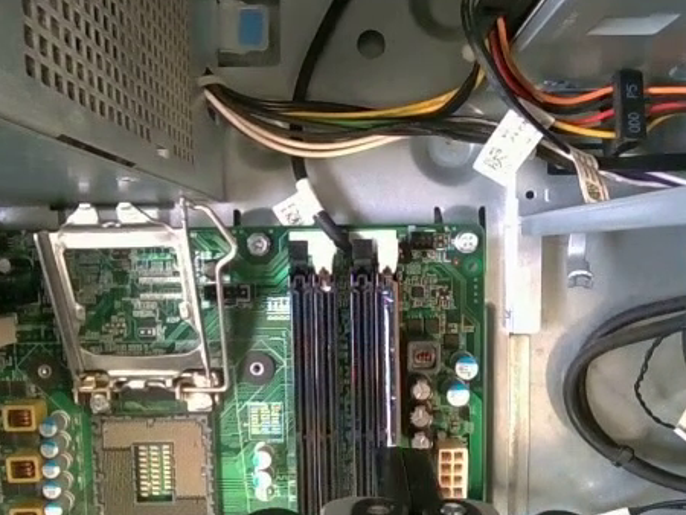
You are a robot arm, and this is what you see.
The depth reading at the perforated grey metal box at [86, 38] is 10.8 centimetres.
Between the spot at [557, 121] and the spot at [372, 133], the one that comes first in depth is the spot at [557, 121].
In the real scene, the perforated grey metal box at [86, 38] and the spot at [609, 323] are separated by 19.3 centimetres, point to point.
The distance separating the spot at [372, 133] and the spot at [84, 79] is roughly 11.7 centimetres.
